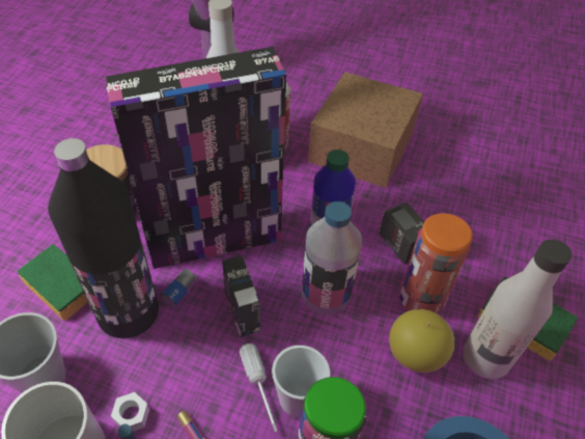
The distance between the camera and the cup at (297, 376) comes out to 29 in.
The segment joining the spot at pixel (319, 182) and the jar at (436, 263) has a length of 8 in.
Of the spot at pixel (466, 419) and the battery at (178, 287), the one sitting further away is the battery at (178, 287).
